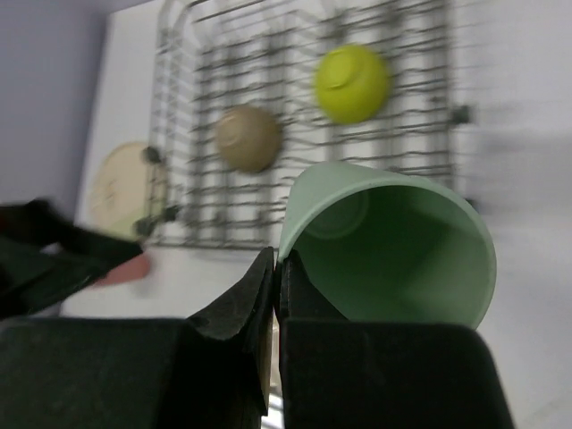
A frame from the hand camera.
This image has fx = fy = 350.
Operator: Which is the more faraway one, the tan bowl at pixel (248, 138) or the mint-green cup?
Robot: The tan bowl.
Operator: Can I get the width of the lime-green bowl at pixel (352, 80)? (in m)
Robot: 0.102 metres.
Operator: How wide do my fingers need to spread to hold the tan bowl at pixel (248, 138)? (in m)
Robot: 0.103 metres.
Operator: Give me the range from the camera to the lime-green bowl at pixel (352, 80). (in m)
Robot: 0.453 metres.
